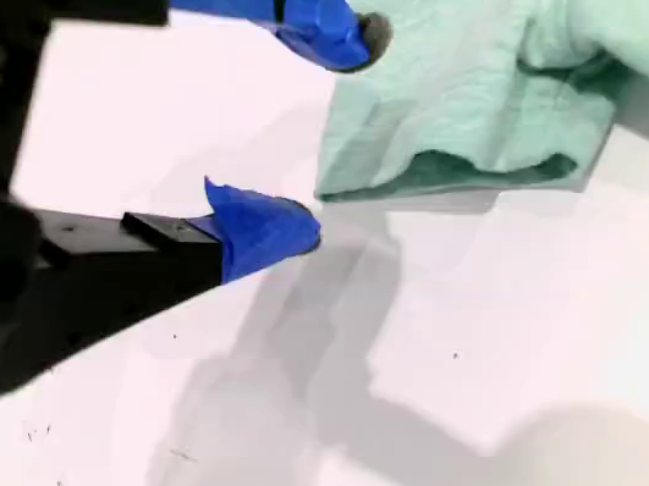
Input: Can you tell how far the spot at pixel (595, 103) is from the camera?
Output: 14.0 centimeters
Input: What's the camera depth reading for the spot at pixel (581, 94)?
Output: 14.3 centimeters
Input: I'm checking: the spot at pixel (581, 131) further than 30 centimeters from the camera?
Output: no
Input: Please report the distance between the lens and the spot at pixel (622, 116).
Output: 14.1 centimeters
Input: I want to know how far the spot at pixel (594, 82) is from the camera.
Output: 14.2 centimeters
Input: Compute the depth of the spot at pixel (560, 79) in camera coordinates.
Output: 14.5 centimeters
